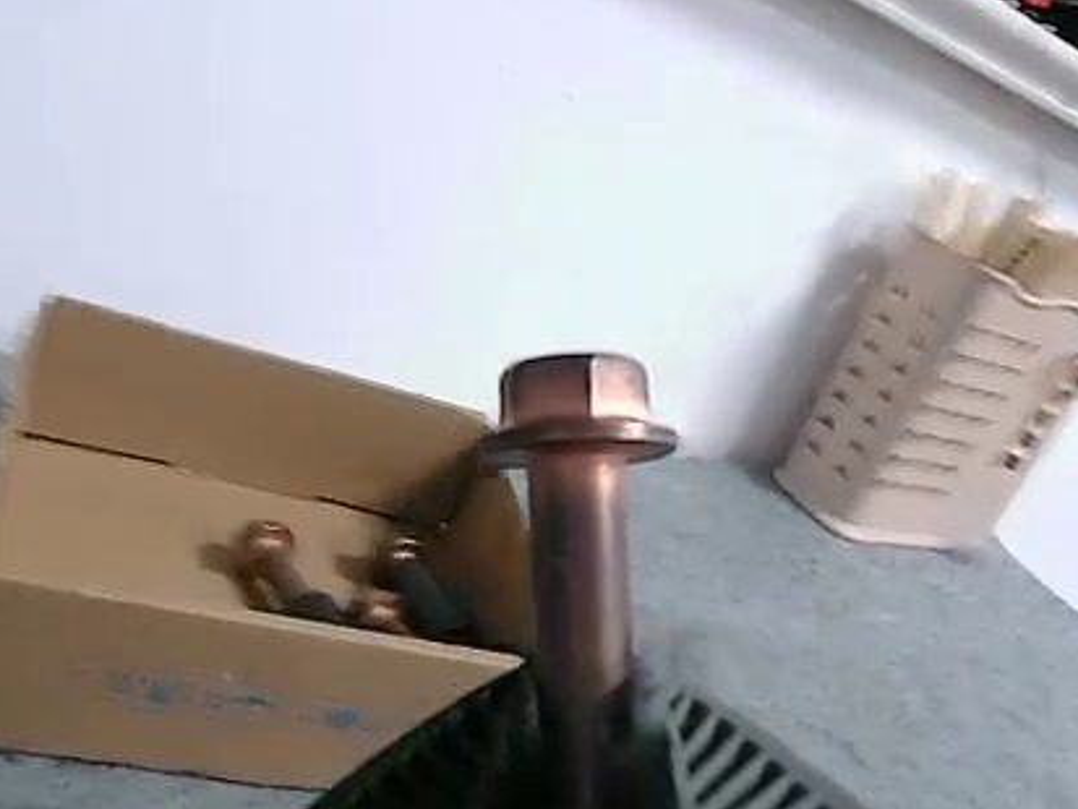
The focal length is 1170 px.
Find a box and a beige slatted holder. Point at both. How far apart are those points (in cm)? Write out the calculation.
Box: pixel (74, 648), depth ≈ 26.8 cm
Beige slatted holder: pixel (951, 390), depth ≈ 61.3 cm
Gap across the image ≈ 31.0 cm
Depth gap = 61.3 - 26.8 = 34.5 cm
Distance = sqrt(gap across the image^2 + depth gap^2) = sqrt(31.0^2 + 34.5^2) = 46.4 cm
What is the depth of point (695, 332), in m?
0.607
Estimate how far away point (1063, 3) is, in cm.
64.7
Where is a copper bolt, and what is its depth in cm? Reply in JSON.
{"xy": [585, 705], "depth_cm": 11.6}
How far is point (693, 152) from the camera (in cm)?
54.4
